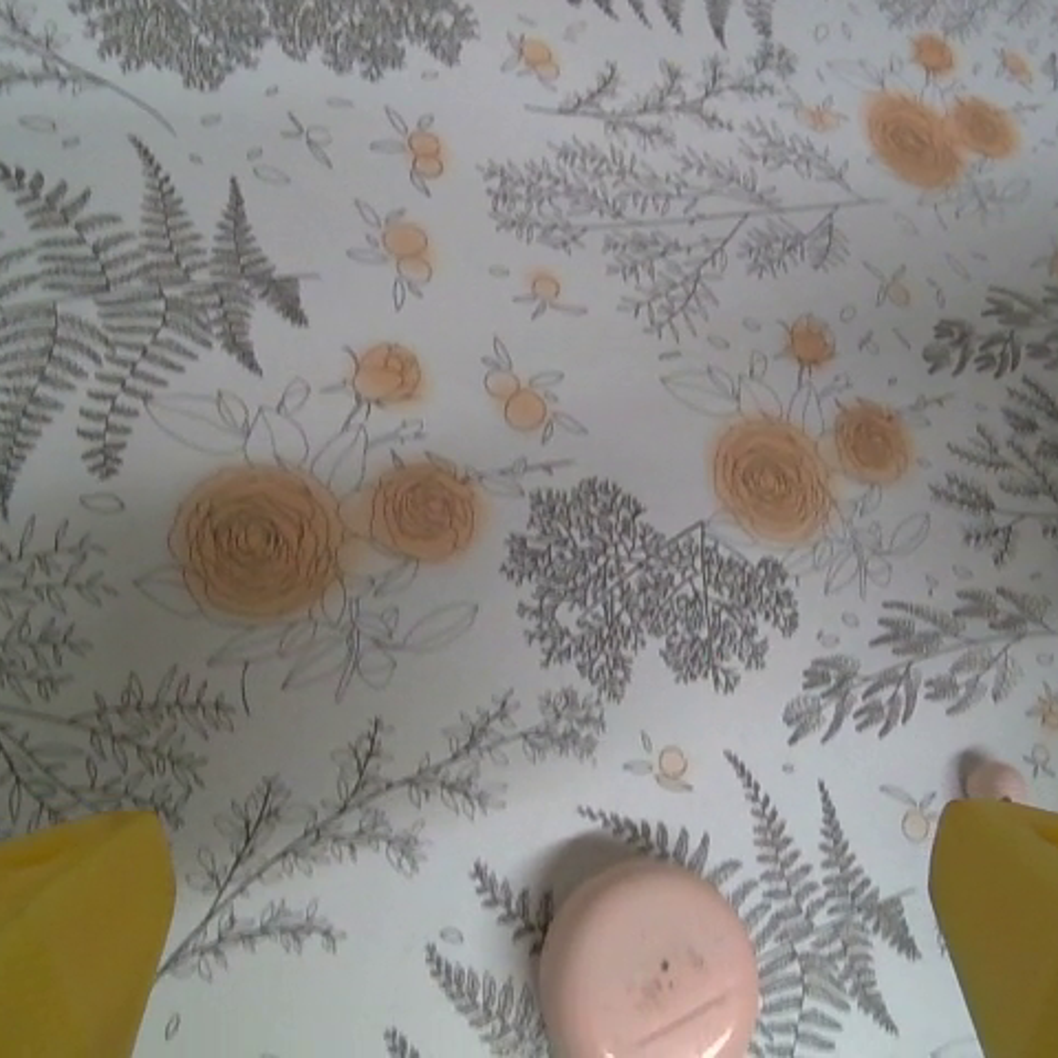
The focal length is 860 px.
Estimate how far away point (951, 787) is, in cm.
24.0
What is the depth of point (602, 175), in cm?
27.9
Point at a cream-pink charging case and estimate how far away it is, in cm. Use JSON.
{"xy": [646, 968], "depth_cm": 18.0}
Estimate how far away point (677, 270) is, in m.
0.28
